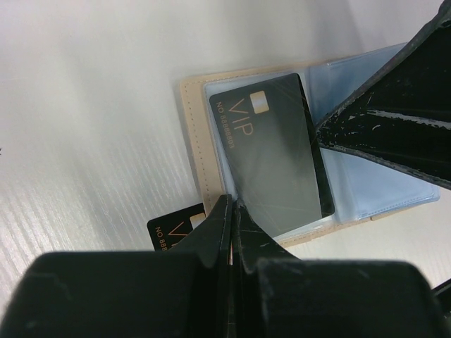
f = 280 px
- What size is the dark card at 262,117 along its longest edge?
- 3.3 inches
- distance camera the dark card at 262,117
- 5.9 inches
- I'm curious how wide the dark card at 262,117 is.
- 2.1 inches
